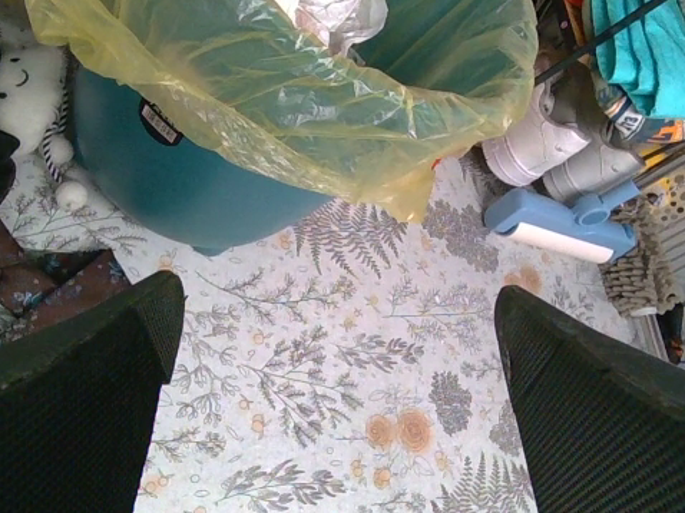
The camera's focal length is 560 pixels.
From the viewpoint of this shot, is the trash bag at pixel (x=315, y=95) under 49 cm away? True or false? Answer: True.
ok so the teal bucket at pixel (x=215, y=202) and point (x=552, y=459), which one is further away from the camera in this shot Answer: The farther one is the teal bucket at pixel (x=215, y=202).
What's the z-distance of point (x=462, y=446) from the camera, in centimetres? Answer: Maybe 56.4 cm.
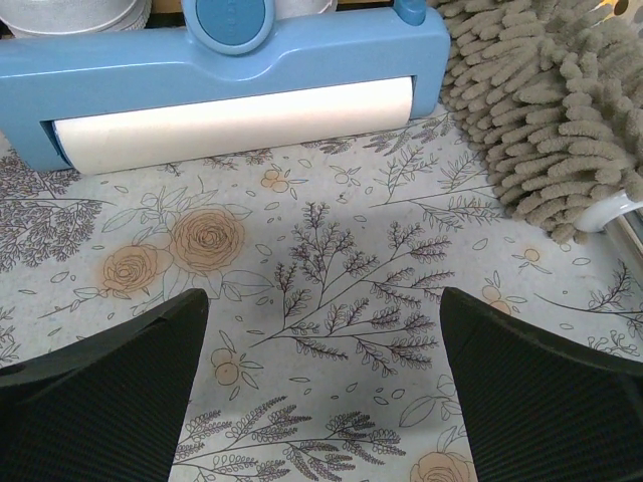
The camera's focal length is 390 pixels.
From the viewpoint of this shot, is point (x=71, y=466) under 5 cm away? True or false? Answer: False.
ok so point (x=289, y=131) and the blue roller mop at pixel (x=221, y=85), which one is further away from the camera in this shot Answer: The farther one is point (x=289, y=131).
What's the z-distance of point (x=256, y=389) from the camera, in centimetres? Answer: Maybe 17.2 cm.
